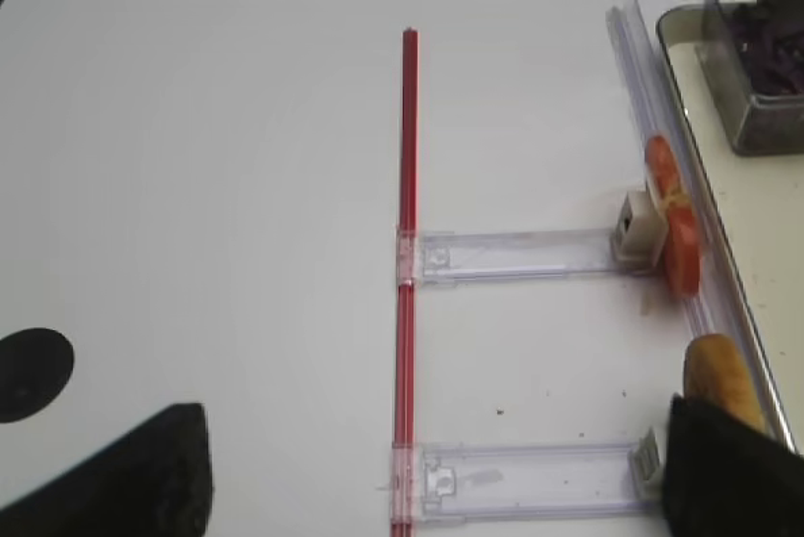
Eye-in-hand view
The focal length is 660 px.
**After a 400 millimetres push forward along its pointing axis, is the end effector still shy of the red rod located at (406, 325)?
1. No 2. Yes**
1

**What's the left-right separation from the fingertips to the red rod located at (406, 325) (mm)?**
Left by 15 millimetres.

